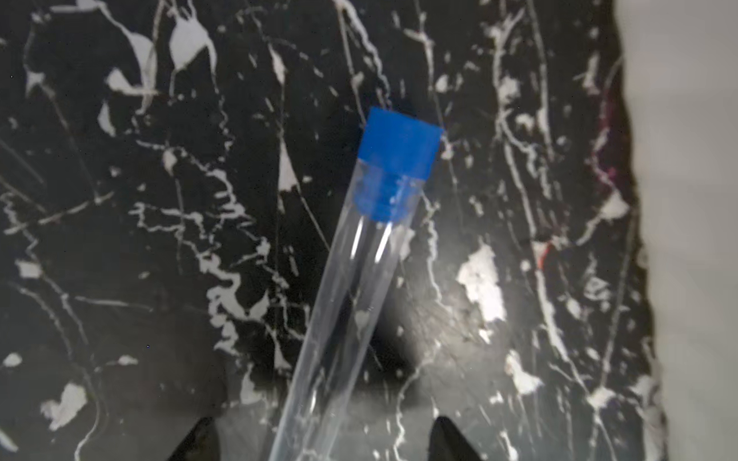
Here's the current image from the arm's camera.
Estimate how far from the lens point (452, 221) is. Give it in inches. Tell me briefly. Approximately 3.8 inches.
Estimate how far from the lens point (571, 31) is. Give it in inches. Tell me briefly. Approximately 3.5 inches.
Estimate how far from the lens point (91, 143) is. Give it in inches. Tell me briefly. Approximately 3.0 inches.
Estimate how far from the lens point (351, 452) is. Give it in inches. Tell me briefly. Approximately 4.3 inches.
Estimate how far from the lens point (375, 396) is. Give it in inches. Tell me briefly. Approximately 4.1 inches.
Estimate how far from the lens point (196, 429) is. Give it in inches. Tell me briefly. Approximately 3.3 inches.
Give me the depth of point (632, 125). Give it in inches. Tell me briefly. The camera is 3.6 inches from point (632, 125).
